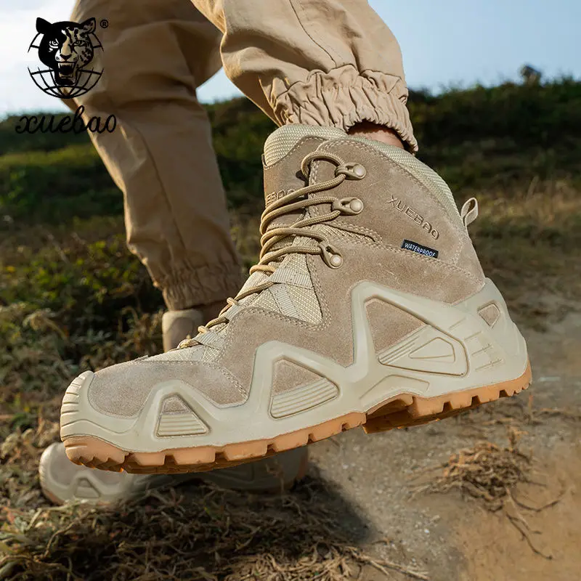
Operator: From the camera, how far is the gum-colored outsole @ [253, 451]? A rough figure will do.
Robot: 56 centimetres
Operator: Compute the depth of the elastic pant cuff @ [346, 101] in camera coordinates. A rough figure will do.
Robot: 60 centimetres
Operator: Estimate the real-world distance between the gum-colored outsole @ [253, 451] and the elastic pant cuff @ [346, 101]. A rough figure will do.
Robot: 23 centimetres
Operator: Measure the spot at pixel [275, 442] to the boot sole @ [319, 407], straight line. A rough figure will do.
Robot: 4 centimetres
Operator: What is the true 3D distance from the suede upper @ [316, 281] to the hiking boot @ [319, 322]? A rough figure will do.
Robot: 3 centimetres
